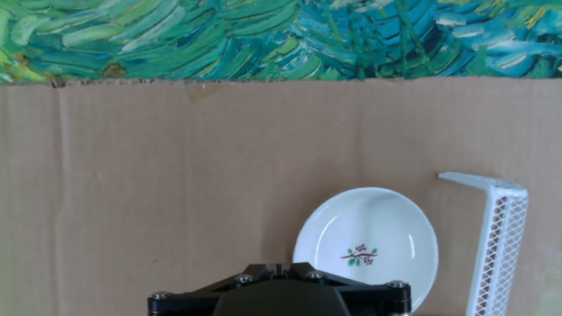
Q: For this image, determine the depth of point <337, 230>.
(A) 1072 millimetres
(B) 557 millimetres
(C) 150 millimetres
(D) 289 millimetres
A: (D)
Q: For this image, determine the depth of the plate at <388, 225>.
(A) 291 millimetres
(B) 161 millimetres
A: (A)
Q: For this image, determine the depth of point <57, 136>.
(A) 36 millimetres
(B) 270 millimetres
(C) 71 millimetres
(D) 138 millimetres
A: (B)
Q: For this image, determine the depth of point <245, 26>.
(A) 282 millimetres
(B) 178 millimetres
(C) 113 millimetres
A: (A)
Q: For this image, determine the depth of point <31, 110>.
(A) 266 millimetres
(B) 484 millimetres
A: (A)
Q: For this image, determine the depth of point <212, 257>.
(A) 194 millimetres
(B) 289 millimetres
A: (B)
